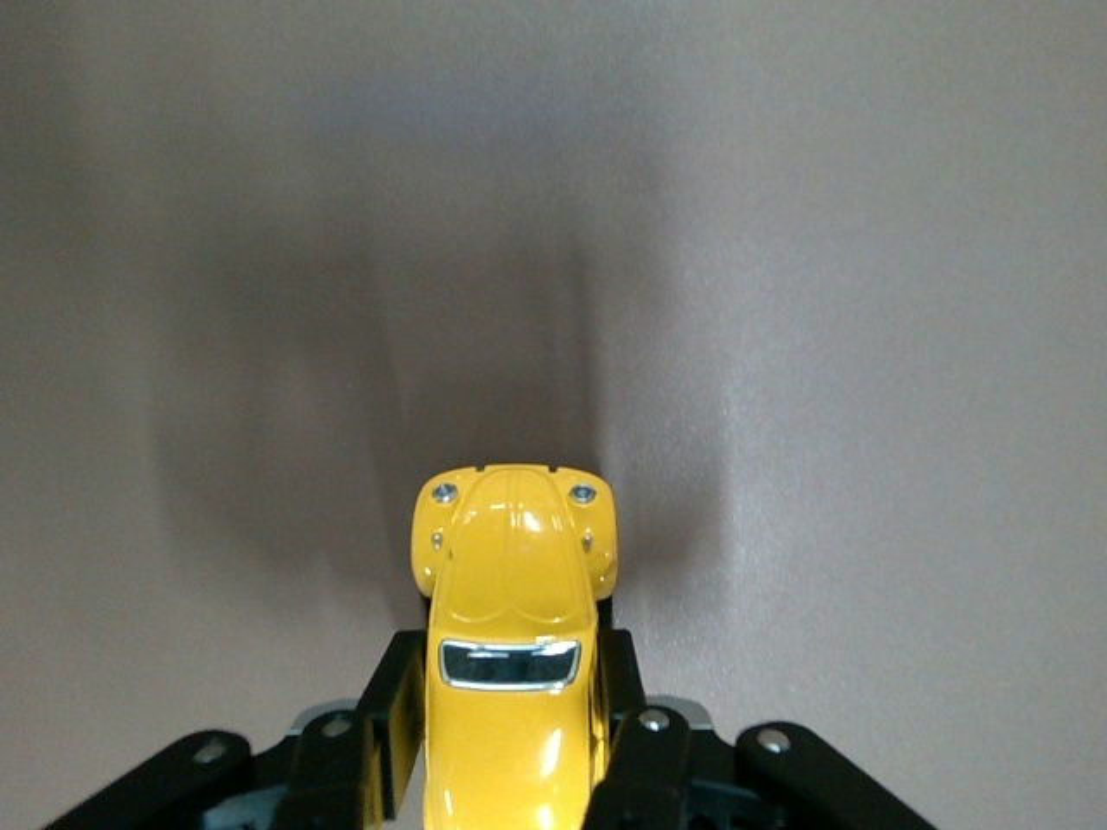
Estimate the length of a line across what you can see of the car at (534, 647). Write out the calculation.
Physical span: about 3.4 cm
Endpoints: (428, 647), (597, 647)
Apparent span = 597 - 428 = 169 px
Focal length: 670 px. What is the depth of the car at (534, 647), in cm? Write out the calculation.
Depth = focal length * physical span / apparent span = 670 * 3.4 / 169 = 13.5 cm
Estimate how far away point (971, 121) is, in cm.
15.3
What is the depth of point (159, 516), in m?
0.170
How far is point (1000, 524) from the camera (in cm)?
16.4
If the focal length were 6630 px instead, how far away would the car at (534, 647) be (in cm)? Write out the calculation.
Depth = focal length * physical span / apparent span = 6630 * 3.4 / 169 = 133.4 cm
